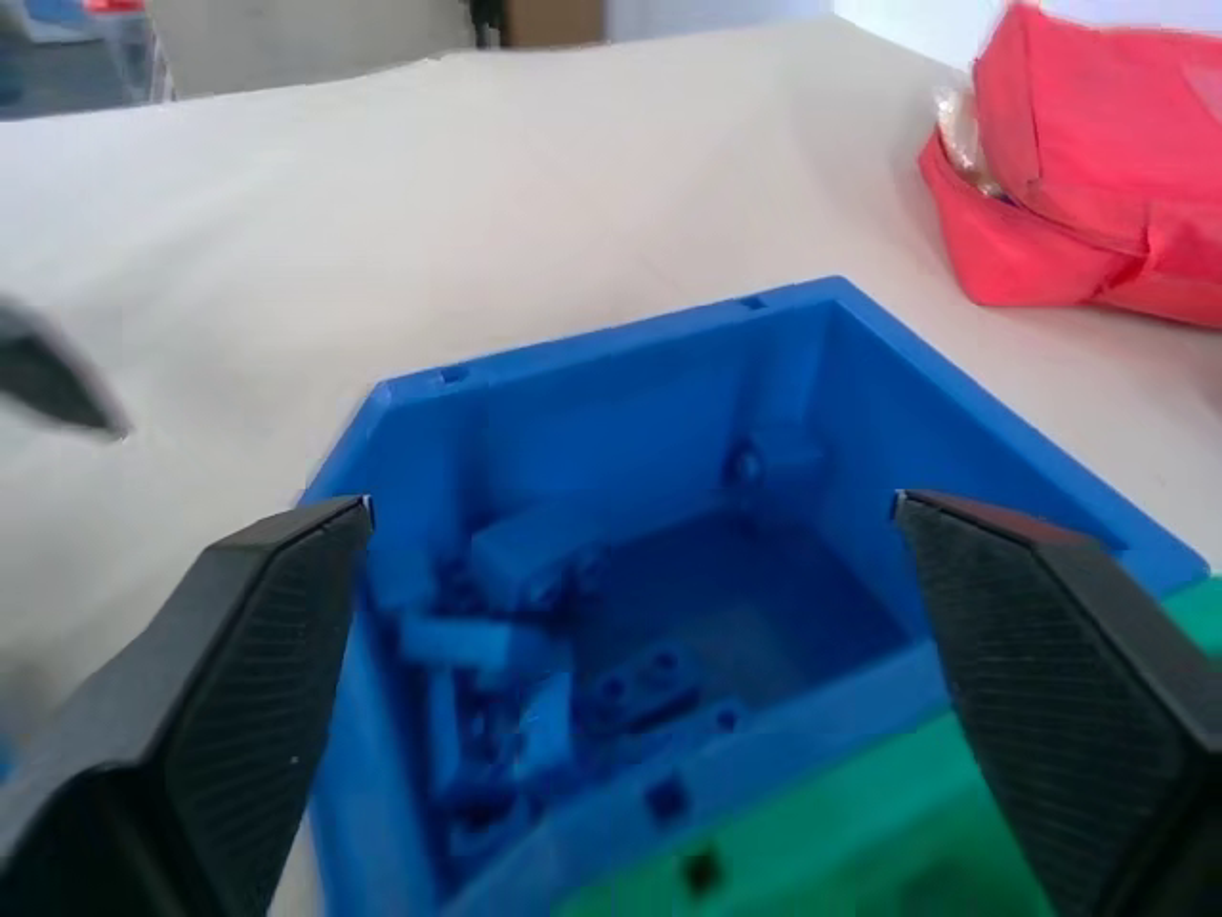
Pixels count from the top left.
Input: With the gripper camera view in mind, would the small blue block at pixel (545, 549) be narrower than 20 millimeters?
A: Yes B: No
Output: B
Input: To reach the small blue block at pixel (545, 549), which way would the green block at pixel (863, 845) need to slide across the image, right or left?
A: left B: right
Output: A
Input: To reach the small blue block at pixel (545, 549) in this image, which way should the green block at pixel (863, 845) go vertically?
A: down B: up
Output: B
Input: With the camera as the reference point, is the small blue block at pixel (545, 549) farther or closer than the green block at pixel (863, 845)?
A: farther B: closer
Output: A
